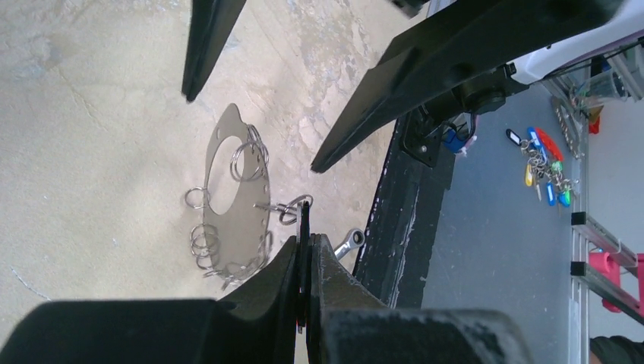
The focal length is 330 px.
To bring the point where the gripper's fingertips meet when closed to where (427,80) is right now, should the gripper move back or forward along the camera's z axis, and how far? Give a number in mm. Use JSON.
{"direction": "back", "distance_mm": 34}

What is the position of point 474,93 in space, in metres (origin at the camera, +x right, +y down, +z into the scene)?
(0.185, -0.115, 0.409)

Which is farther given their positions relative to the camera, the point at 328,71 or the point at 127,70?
the point at 328,71

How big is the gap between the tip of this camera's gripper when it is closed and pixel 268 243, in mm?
204

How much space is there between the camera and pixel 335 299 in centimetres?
7.9

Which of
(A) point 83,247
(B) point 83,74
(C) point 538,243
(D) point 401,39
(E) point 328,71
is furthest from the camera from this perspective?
(C) point 538,243

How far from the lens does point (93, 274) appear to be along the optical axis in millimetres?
257

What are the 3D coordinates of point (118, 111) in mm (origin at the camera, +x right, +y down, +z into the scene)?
(-186, -66, 288)

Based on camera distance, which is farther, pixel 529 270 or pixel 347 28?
pixel 529 270

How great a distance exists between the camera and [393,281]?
412 mm

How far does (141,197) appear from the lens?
286 millimetres

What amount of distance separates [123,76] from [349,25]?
1.004 feet

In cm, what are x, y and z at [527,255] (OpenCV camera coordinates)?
(36.5, 13.0, 58.9)

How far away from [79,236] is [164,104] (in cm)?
13.6

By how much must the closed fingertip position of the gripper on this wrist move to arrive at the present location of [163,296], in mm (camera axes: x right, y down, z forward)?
(-134, 73, 132)

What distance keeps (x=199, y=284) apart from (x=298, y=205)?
12.8 centimetres

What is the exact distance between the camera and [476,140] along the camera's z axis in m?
0.57

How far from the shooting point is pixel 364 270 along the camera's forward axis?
1.298 ft

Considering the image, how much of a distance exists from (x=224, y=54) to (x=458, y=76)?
1.006 ft

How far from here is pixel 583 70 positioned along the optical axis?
0.89 meters

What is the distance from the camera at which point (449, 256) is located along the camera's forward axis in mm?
475

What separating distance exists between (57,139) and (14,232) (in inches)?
3.00

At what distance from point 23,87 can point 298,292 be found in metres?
0.30

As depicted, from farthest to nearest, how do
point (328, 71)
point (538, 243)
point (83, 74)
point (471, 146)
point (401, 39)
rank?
1. point (538, 243)
2. point (471, 146)
3. point (328, 71)
4. point (83, 74)
5. point (401, 39)

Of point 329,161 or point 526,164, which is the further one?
point 526,164

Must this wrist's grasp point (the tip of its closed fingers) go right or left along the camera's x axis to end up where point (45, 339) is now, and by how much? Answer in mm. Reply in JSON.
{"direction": "left", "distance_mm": 19}

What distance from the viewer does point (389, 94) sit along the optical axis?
121 mm
